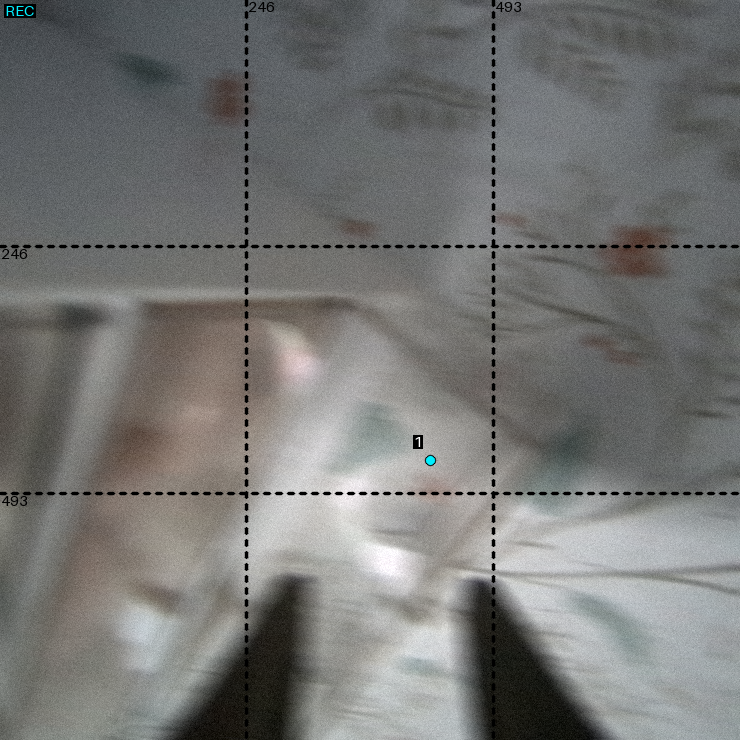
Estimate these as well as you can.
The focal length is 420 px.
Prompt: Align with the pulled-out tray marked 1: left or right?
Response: Should be right.

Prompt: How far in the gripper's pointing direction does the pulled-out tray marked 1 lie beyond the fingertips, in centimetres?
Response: That'd be 4.7 centimetres.

